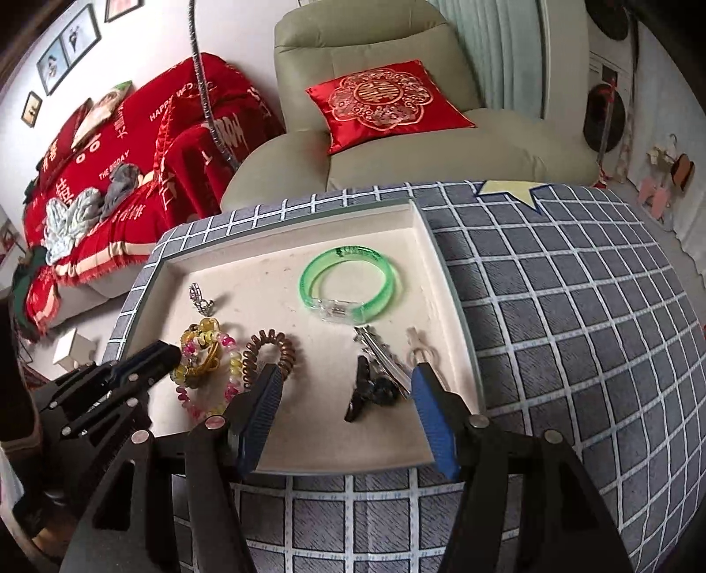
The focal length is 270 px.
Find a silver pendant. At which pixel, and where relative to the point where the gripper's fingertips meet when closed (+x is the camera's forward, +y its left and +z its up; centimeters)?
(199, 298), offset (9.7, 13.7, 3.9)

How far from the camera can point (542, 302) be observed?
18.1 cm

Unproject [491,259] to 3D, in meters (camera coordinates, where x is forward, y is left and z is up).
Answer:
(0.217, -0.131, 0.037)

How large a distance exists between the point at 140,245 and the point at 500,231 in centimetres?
108.1

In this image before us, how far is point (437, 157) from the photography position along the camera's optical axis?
50.7cm

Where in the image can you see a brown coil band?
(269, 348)

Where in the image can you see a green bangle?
(349, 282)

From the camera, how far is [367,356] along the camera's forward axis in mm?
186

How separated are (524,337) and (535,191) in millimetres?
221

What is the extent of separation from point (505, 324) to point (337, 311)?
0.128 meters

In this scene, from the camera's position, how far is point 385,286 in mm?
199

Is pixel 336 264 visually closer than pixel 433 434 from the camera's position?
No

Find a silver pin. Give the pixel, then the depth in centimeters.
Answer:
(382, 353), 18.2 centimeters

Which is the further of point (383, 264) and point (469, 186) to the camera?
point (469, 186)

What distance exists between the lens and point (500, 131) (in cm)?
54.2

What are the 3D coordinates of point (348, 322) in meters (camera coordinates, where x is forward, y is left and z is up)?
(0.200, -0.002, -0.016)

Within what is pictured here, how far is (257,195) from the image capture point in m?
0.508

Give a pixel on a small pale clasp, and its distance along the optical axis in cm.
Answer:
(419,346), 18.3 cm

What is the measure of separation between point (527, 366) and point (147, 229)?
1071 millimetres

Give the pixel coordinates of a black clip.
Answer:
[366,392]

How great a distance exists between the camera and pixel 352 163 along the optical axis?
0.572 m

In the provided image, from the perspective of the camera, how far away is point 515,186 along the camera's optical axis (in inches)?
10.81

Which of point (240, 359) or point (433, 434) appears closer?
point (433, 434)
